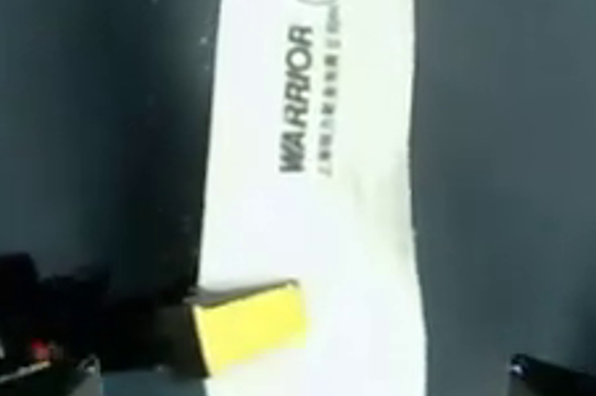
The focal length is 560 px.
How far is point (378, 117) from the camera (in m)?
0.19
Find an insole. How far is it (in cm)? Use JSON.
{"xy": [317, 188], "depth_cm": 19.0}
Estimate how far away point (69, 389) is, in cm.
8.8
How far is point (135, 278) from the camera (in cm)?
38.7
